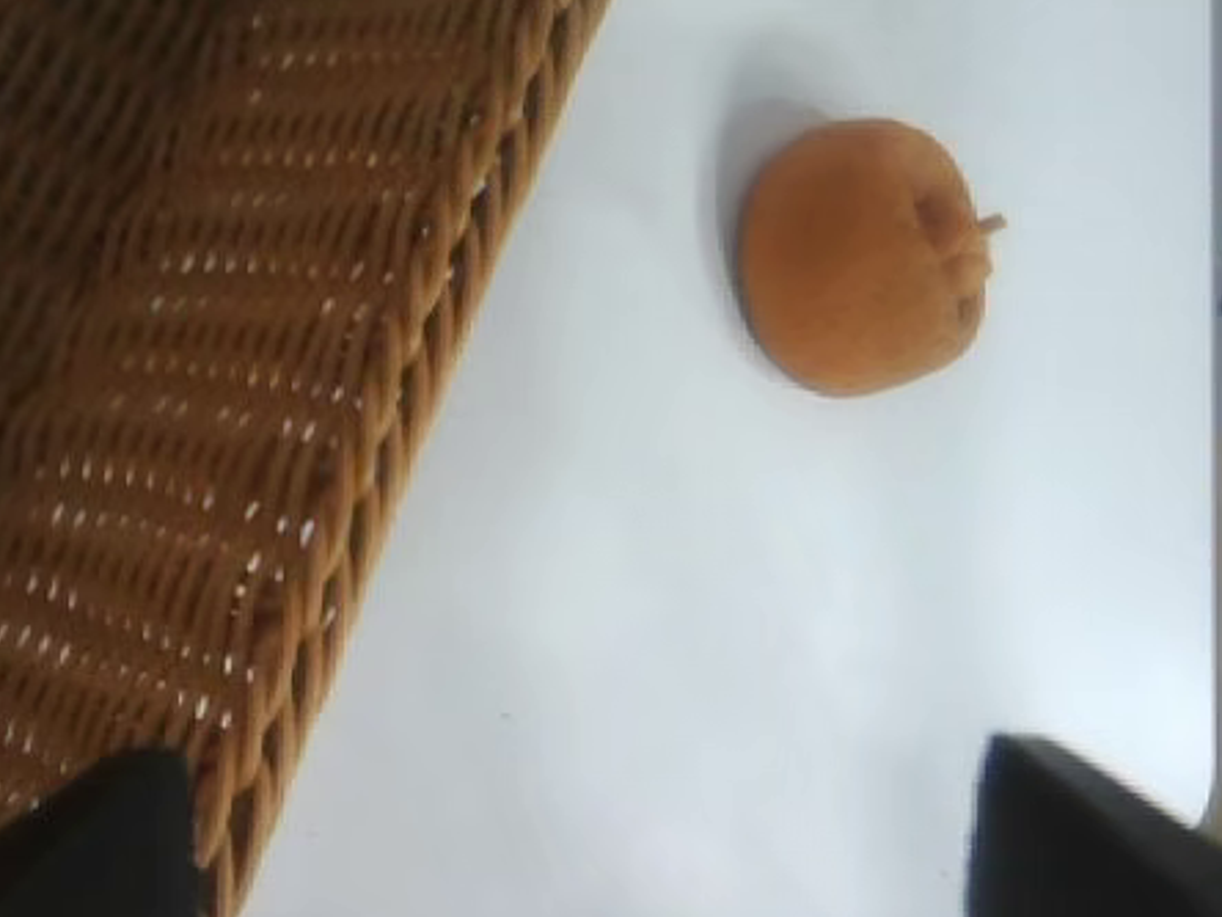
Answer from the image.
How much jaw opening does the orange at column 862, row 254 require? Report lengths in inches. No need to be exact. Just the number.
3
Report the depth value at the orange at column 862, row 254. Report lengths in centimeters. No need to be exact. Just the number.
40
